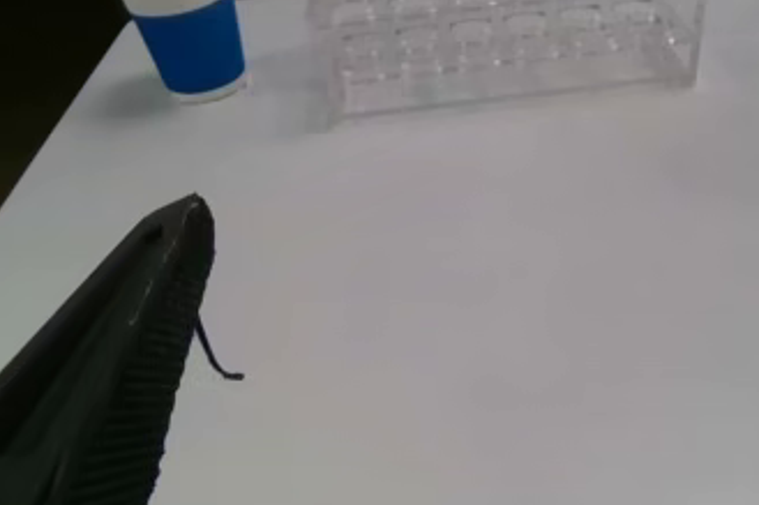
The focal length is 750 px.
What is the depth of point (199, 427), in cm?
31.0
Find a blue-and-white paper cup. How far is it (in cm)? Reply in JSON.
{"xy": [178, 8], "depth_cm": 47.9}
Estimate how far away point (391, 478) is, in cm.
28.2
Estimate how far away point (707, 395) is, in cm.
29.4
